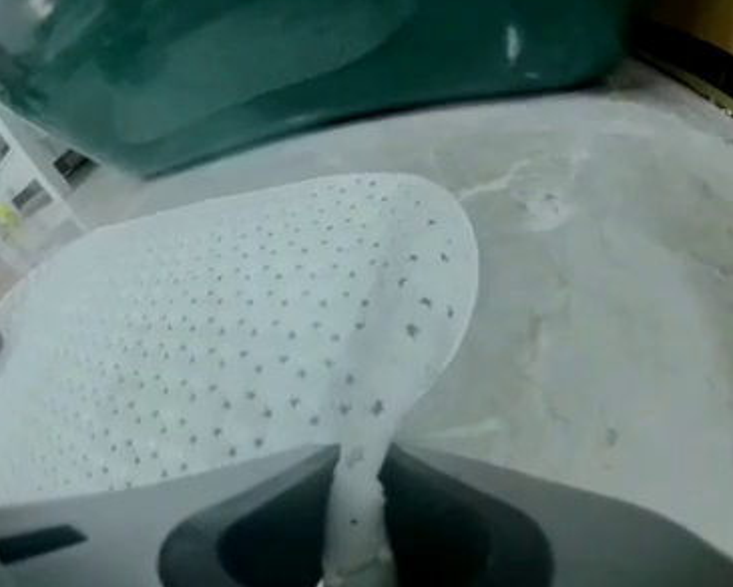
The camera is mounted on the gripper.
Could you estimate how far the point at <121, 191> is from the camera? 42 cm.
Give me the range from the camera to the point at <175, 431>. 14 cm.
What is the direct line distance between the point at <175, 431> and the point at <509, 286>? 19 cm.
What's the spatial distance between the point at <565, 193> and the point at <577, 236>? 4 cm.
